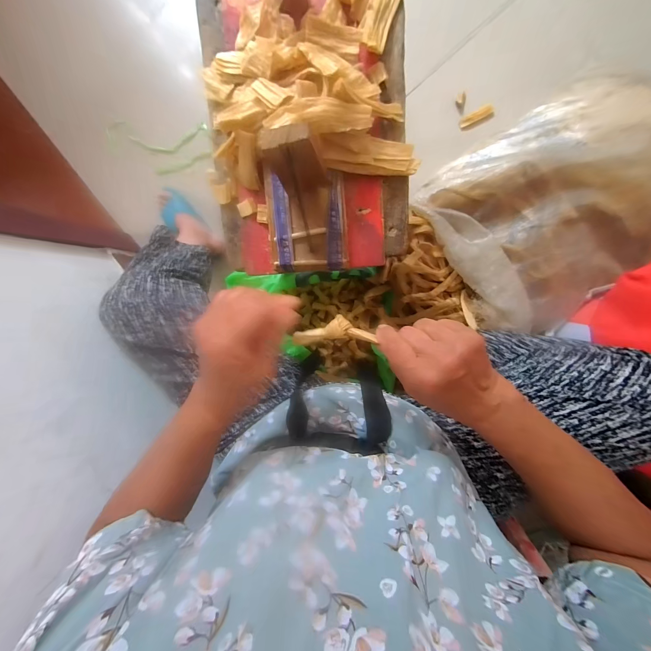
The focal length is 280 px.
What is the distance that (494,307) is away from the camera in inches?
20.94

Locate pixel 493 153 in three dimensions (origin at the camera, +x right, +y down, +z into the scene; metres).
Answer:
(0.346, -0.353, 0.570)

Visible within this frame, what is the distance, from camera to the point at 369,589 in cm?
18.4

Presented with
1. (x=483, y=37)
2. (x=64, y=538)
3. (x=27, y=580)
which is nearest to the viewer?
(x=27, y=580)

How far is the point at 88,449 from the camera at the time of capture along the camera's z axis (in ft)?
1.327

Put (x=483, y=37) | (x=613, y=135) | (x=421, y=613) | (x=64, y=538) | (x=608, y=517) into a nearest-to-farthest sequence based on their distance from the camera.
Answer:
(x=421, y=613)
(x=608, y=517)
(x=64, y=538)
(x=613, y=135)
(x=483, y=37)

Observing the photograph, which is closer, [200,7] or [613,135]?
[200,7]

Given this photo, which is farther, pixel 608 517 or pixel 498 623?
pixel 608 517

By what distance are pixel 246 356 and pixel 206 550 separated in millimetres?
156

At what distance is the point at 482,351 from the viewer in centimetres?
24.8

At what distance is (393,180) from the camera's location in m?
0.302

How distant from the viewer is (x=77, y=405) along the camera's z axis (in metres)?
0.432

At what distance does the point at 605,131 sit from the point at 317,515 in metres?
0.724

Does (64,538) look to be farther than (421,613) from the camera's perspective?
Yes

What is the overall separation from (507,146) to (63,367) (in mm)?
911

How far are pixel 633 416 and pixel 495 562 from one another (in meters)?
0.242

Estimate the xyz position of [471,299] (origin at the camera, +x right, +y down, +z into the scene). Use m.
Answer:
(0.297, -0.053, 0.563)

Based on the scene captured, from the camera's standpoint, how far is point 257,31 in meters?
0.289

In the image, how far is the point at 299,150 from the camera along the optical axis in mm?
240

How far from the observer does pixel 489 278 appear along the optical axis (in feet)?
1.778

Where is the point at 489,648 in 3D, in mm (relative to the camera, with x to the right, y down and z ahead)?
(106, 208, 178)

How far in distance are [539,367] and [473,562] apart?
0.285 meters

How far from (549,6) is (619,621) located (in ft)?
3.386
